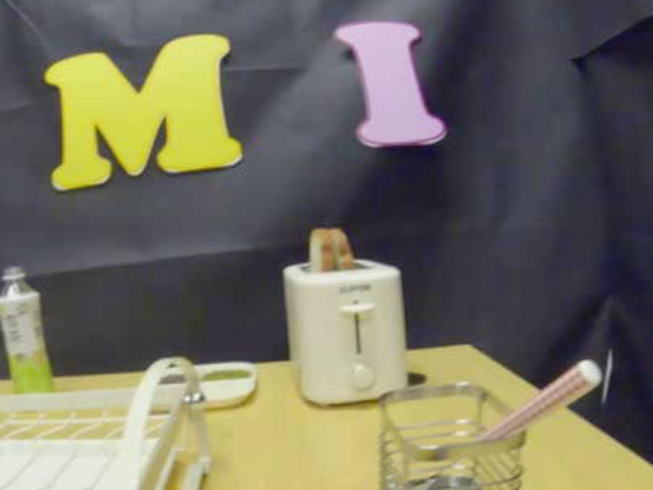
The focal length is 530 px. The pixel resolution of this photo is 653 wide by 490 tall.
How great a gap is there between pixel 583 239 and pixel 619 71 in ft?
1.27

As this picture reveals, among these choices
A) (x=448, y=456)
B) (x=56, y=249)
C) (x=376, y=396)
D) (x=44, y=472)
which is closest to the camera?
(x=448, y=456)

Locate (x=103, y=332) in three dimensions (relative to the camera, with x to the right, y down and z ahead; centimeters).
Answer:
(-38.8, 16.4, 84.8)

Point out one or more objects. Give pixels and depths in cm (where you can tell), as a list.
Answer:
- basket (453, 469): 25.6 cm
- bottle (20, 334): 60.3 cm
- toaster (345, 330): 57.4 cm
- spoon (547, 400)

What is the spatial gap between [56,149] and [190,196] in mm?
279

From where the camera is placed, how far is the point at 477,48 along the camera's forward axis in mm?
974

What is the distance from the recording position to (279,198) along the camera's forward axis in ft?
2.98

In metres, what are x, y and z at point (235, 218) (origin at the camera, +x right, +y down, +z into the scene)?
(-0.153, -0.055, 0.895)

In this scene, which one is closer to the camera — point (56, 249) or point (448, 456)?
point (448, 456)

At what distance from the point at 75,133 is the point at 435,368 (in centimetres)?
76.6

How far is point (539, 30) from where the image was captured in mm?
965

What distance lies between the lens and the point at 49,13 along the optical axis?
0.88m

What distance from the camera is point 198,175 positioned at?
35.14 inches

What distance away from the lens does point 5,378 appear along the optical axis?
0.81 metres

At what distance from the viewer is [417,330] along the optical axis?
0.92m

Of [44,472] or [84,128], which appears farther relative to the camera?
[84,128]

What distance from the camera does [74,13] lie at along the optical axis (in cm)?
88.5

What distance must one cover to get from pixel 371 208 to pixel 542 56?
543 mm
